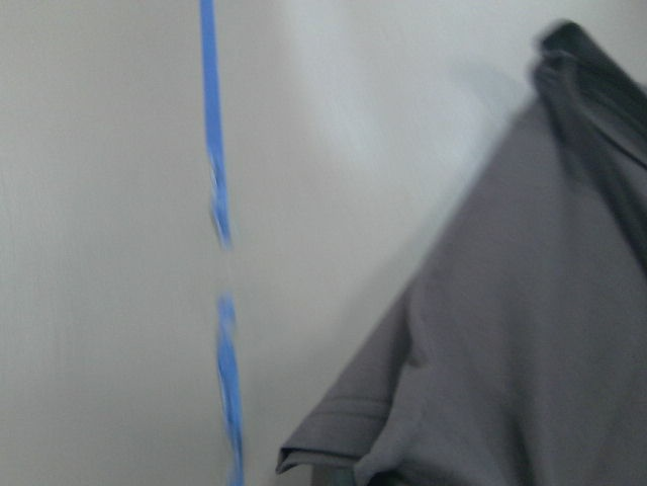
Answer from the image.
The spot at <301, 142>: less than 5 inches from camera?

No.

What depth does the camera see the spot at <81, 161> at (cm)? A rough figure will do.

~27 centimetres.

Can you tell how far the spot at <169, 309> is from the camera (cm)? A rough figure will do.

~23 centimetres.

